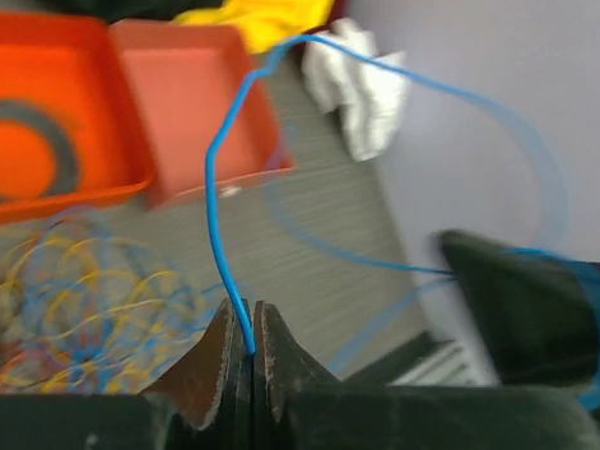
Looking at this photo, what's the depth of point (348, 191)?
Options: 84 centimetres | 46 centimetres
84 centimetres
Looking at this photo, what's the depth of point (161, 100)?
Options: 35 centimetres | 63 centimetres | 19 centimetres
63 centimetres
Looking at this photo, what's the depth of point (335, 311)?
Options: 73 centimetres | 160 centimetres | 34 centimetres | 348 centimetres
73 centimetres
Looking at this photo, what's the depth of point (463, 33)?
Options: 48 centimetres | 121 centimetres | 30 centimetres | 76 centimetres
76 centimetres
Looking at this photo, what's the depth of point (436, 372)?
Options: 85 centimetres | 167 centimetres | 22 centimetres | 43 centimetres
85 centimetres
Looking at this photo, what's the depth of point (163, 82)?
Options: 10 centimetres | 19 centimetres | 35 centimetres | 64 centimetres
64 centimetres
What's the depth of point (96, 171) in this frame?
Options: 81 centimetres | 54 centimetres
54 centimetres
